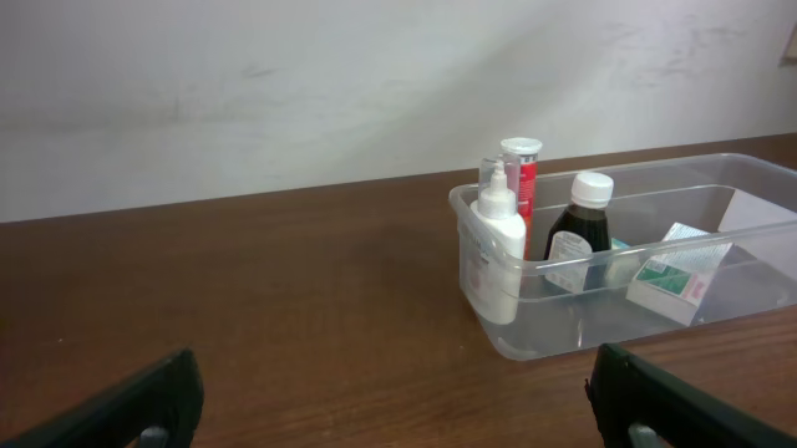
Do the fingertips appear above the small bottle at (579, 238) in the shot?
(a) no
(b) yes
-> (a) no
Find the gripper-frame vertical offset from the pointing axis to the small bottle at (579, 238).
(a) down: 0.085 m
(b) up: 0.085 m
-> (a) down: 0.085 m
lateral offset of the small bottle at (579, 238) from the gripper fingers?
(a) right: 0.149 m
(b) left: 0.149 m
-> (a) right: 0.149 m
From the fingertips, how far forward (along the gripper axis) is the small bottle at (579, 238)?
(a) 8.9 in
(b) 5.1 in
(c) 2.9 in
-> (a) 8.9 in
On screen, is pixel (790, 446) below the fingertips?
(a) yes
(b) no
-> (a) yes
